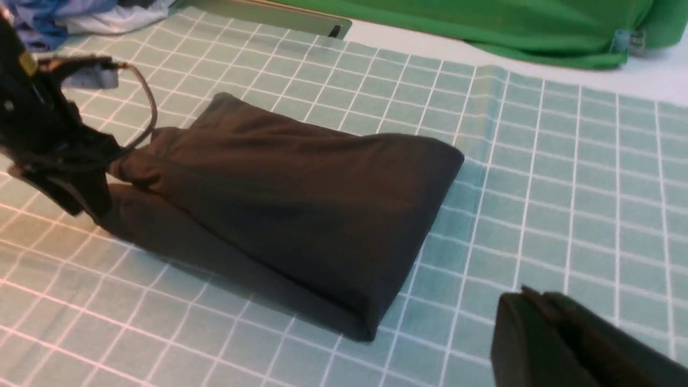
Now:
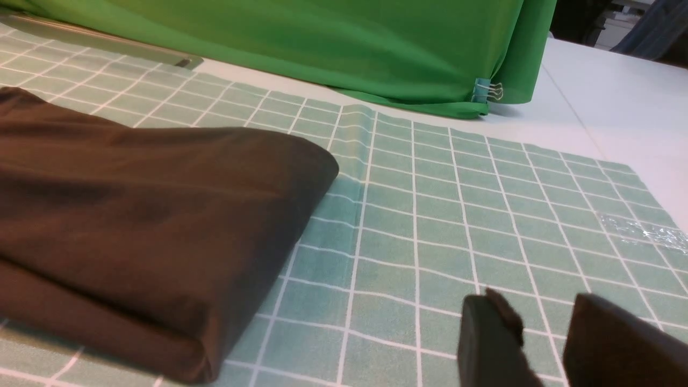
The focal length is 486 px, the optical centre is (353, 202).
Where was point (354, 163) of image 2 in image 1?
[480, 143]
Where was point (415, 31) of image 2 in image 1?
out of view
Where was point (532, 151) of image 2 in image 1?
[664, 112]
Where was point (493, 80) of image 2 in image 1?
[637, 29]
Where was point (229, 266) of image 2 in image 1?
[379, 269]
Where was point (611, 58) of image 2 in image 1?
out of view
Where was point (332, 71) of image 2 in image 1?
[468, 26]
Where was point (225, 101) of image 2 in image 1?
[372, 76]
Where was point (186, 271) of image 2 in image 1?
[353, 273]
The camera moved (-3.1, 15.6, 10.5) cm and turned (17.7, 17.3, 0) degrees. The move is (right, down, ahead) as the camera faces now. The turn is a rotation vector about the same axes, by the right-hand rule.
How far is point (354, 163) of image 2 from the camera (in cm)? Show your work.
In image 1: (480, 143)
Lens distortion: small
With the camera's turn undone = (480, 143) rotated by (-17.7, -17.3, 0) degrees = (330, 295)
Disparity in y = 295 - 163 = 132 px
Pixels from centre = 295 - 202 = 93 px
Depth = (focal length · move down - pixels from centre · move ahead) / disparity = (486 · 15.6 - 93 · 10.5) / 132 = (7581.6 - 976.5) / 132 = 6605.1 / 132 = 50.0 cm
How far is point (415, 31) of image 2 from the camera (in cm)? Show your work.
In image 1: out of view, so can't triangulate
Depth by eye ≈ 63.0 cm
